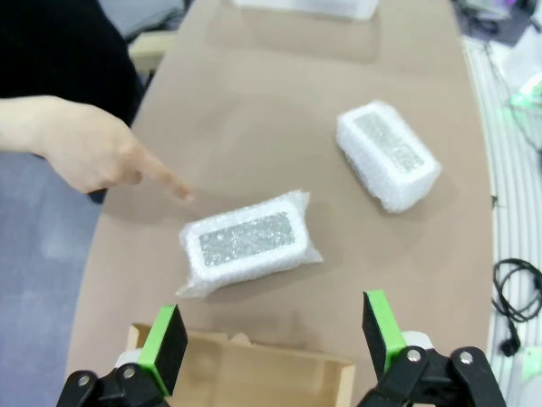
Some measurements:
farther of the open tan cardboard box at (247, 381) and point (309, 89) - point (309, 89)
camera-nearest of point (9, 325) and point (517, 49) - point (517, 49)
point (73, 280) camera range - 133.2 cm
